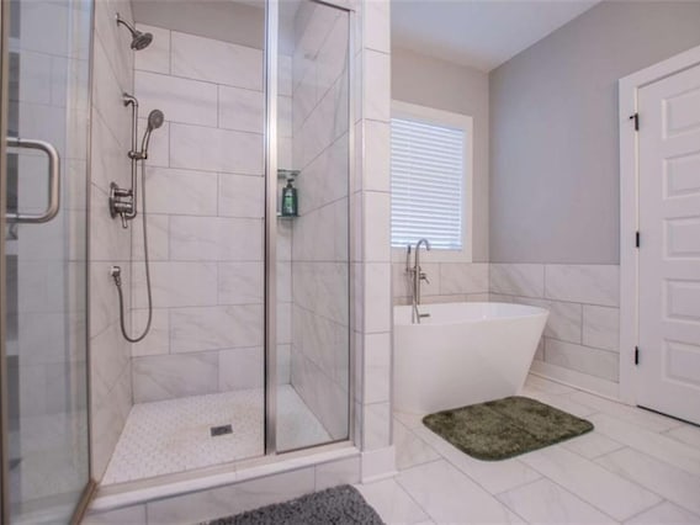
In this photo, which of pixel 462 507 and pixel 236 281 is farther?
pixel 236 281

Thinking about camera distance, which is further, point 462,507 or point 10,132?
point 462,507

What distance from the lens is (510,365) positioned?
2.23 metres

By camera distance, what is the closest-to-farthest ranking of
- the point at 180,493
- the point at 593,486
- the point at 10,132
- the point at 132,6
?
the point at 10,132
the point at 180,493
the point at 593,486
the point at 132,6

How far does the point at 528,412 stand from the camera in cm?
210

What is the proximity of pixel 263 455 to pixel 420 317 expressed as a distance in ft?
5.26

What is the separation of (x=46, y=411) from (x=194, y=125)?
1866 millimetres

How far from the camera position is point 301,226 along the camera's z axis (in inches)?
77.6

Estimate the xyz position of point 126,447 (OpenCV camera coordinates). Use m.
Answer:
(-1.05, 0.87, 1.56)

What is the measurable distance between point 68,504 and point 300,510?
75 centimetres

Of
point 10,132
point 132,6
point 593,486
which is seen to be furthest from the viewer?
point 132,6

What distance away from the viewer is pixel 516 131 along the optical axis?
304cm

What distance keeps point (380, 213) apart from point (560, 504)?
4.32 ft

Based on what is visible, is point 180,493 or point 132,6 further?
point 132,6

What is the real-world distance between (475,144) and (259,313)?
2.46m

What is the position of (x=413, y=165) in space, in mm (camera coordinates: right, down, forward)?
(542, -839, 3013)

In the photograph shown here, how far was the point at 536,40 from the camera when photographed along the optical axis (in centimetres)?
285

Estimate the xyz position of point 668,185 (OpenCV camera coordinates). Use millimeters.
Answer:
(1882, -457, 2134)

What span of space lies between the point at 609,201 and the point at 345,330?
2092 millimetres

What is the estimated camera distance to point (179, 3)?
7.25 feet

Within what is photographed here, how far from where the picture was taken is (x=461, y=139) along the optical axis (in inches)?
126

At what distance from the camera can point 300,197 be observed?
198cm

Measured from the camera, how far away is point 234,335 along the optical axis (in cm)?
235
